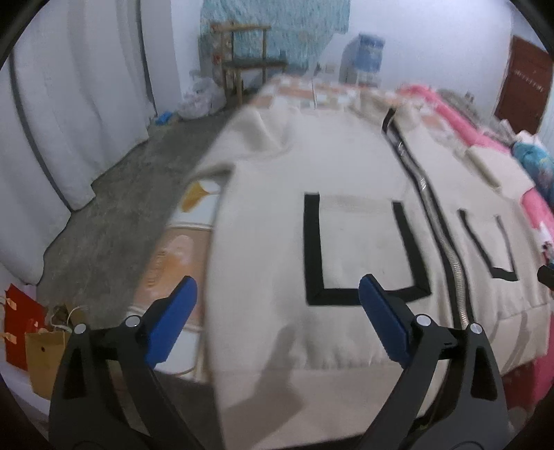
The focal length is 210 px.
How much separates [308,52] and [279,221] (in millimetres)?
2029

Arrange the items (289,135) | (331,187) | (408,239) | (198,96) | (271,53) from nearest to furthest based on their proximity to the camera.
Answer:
(408,239), (331,187), (289,135), (198,96), (271,53)

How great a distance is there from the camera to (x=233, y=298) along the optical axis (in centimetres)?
15.4

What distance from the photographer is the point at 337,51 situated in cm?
146.6

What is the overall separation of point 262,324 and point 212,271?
0.06 meters

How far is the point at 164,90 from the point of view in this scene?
130.0 centimetres

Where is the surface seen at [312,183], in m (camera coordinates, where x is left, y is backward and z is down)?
(-0.038, -0.233, -0.041)

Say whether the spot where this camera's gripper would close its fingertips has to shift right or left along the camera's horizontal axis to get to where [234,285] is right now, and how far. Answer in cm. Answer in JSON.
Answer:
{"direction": "left", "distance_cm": 3.4}

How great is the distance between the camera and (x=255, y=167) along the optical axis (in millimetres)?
246

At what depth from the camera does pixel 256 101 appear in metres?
0.41

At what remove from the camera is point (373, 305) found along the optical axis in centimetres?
8.9

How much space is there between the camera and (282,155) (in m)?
0.26

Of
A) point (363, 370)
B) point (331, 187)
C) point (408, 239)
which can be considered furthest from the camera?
point (331, 187)

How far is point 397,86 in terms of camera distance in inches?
61.08

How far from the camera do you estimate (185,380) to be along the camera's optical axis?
0.12m

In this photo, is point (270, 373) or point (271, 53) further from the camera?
point (271, 53)

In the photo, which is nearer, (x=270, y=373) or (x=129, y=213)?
(x=270, y=373)

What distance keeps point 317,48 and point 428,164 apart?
1898 millimetres

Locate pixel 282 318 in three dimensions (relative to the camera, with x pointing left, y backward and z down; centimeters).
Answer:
(-0.3, -14.7, 7.3)

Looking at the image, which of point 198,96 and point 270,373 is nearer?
point 270,373

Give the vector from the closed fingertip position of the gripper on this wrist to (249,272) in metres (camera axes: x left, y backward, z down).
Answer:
(0.023, -0.037, 0.008)

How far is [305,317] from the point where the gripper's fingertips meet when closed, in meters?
0.05

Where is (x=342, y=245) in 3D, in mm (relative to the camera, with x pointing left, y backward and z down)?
(-58, -185, 22)

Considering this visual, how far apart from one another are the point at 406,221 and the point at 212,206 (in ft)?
0.69

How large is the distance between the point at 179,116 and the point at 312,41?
1.35m

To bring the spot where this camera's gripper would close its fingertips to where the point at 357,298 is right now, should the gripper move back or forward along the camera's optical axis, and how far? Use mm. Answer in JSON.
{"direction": "forward", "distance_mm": 22}

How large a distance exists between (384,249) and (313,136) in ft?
0.64
